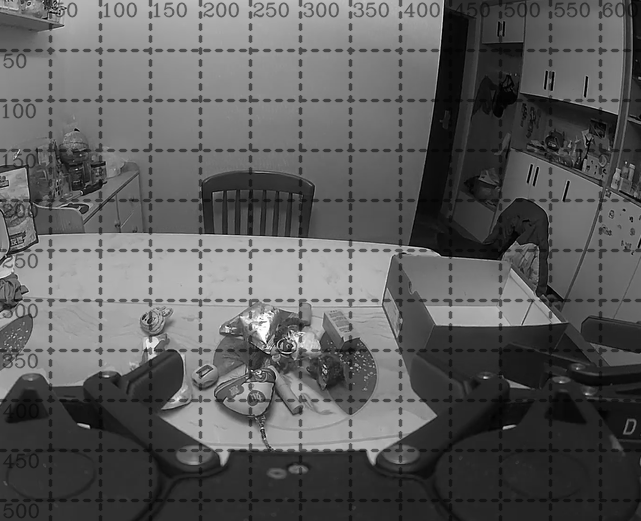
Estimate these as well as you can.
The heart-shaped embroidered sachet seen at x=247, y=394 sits 392 millimetres from the camera.
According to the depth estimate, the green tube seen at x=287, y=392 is 431 millimetres from the camera.
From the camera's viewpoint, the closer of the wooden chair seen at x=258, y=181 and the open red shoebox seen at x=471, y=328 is the open red shoebox.
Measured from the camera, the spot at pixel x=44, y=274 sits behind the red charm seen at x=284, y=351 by 121 millimetres.
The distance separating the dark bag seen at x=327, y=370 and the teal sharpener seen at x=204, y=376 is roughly 164 millimetres.
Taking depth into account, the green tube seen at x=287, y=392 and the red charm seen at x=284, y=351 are 67 millimetres apart.
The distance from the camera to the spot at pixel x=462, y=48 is 2693 millimetres.
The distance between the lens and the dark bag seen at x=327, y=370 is 456 millimetres.
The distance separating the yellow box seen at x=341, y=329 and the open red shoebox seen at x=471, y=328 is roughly 200 millimetres.
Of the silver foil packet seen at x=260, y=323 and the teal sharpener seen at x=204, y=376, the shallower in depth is the teal sharpener.
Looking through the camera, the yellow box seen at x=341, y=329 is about 539 millimetres away.
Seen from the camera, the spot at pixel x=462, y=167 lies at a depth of 3086 millimetres.
